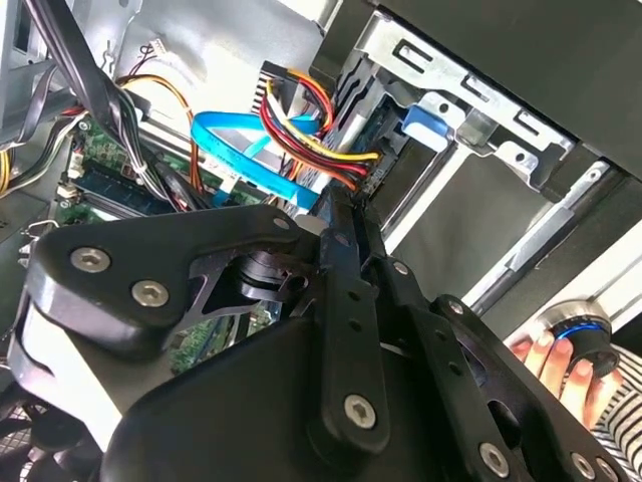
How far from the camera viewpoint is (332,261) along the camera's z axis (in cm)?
10.6

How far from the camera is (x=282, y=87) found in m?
0.164

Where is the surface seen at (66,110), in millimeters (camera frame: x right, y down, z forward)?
(-162, -82, 252)

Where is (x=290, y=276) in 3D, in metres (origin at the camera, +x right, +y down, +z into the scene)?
(-0.008, 0.010, 0.110)

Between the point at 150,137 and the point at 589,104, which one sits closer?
the point at 589,104

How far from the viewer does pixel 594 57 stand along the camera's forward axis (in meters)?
0.114

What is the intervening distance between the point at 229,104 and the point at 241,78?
0.021 metres

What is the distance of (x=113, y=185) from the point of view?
11.54 inches

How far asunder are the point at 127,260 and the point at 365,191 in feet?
0.326

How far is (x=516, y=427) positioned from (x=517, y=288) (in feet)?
0.258

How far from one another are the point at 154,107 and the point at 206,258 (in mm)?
240

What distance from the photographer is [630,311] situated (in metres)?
0.402

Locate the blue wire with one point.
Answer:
[238,154]

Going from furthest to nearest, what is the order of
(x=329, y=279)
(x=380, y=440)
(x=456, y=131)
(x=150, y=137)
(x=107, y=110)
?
(x=150, y=137) → (x=107, y=110) → (x=456, y=131) → (x=329, y=279) → (x=380, y=440)

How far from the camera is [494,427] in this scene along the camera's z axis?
0.073 meters

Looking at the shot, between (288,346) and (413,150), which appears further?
(413,150)

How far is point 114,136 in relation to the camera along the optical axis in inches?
8.60

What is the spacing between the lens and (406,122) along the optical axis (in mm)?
139
